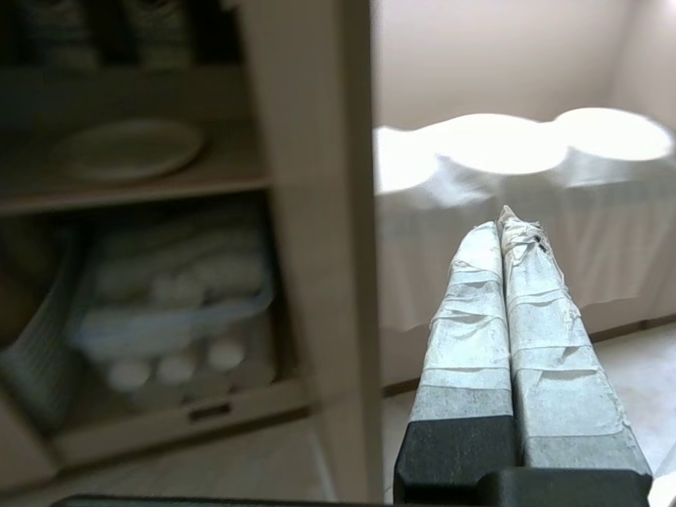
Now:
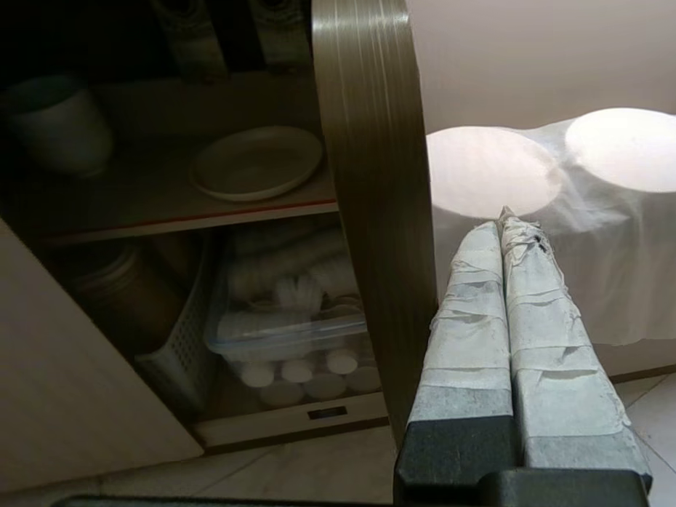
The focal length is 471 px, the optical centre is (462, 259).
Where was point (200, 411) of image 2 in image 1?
[58, 425]
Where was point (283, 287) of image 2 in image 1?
[160, 284]
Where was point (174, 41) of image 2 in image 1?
[35, 27]
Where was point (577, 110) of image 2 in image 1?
[449, 118]
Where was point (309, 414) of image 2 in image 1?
[188, 416]
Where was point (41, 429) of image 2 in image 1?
out of view
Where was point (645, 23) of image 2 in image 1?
[500, 44]
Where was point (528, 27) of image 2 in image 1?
[400, 40]
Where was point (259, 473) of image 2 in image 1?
[130, 488]
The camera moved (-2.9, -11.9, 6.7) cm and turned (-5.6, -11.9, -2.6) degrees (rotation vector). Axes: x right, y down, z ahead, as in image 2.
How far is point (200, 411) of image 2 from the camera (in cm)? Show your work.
Match in image 1: (58, 425)
Lens distortion: small
Corrected for the turn = (58, 425) rotated by (5.6, 11.9, 2.6) degrees = (206, 343)
Parallax in y = 343 - 411 = -68 px
Pixels from centre = 343 - 259 = 84 px
Depth = (focal length * move down - pixels from centre * move ahead) / parallax = (471 * (-11.9) - 84 * 6.7) / (-68) = (-5604.9 - 562.8) / (-68) = -6167.7 / (-68) = 90.7 cm
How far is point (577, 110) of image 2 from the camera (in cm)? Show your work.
Match in image 1: (449, 118)
Lens distortion: small
Corrected for the turn = (449, 118) rotated by (5.6, 11.9, 2.6) degrees = (557, 65)
Parallax in y = 65 - 110 = -45 px
Pixels from centre = 65 - 259 = -194 px
Depth = (focal length * move down - pixels from centre * move ahead) / parallax = (471 * (-11.9) - (-194) * 6.7) / (-45) = (-5604.9 - (-1299.8)) / (-45) = -4305.1 / (-45) = 95.7 cm
